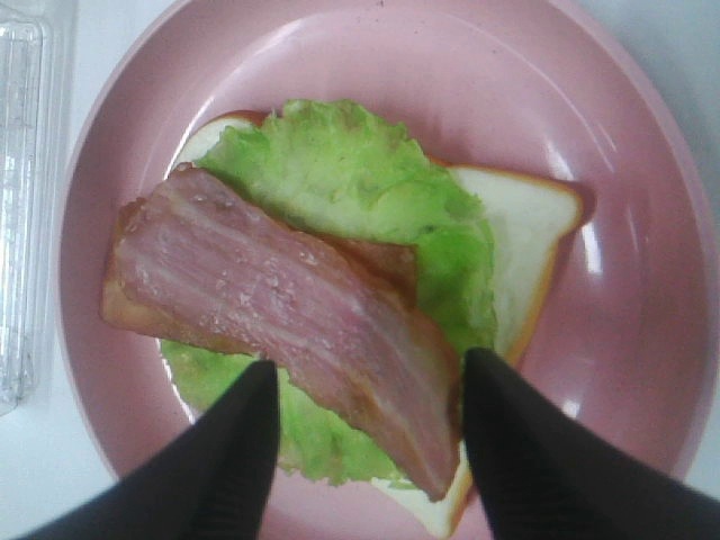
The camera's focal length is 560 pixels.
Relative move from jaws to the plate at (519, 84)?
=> The end effector reaches the plate with its fingertips after moving 47 millimetres right, 59 millimetres up and 66 millimetres forward.
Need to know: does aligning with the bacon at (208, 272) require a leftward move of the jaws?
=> Yes.
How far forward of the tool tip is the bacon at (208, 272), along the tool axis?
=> The fingertips would come level with the bacon at (208, 272) after a forward move of 60 millimetres.
